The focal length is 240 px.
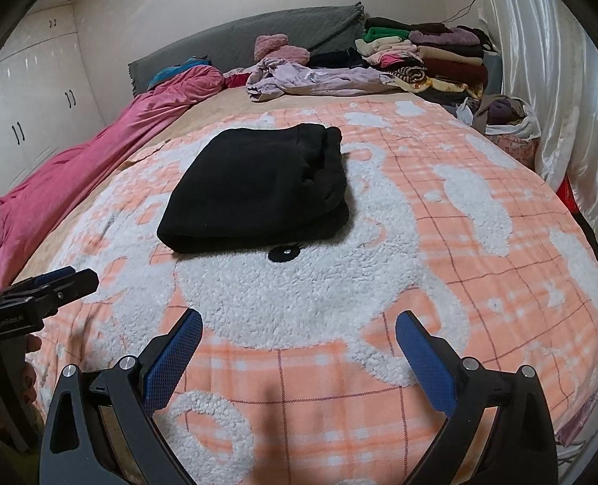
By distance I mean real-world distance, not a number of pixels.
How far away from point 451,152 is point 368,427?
408 millimetres

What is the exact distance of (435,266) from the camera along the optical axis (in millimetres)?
182

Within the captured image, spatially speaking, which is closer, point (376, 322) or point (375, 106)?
point (376, 322)

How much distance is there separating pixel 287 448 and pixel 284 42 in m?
1.975

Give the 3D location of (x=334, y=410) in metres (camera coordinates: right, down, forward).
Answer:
(0.023, 0.110, 0.128)

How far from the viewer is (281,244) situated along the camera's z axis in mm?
231

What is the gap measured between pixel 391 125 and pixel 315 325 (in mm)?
446

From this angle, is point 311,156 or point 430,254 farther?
point 311,156

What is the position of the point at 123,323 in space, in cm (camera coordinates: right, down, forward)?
(-17.8, 8.2, 18.4)

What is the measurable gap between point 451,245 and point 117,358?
340 mm

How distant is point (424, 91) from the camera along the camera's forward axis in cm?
115.4

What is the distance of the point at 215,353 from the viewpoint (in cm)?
16.4

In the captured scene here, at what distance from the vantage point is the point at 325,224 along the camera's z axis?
0.713ft

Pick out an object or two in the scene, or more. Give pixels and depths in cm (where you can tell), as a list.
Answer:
- pink quilt [86, 161]
- orange-and-white fleece blanket [458, 263]: 18.1 cm
- folded black garment [258, 189]: 22.6 cm

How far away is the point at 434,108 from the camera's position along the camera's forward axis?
1.703 ft

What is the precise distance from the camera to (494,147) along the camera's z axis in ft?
1.112

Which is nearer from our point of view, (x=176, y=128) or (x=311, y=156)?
(x=311, y=156)

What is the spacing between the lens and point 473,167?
0.945 feet
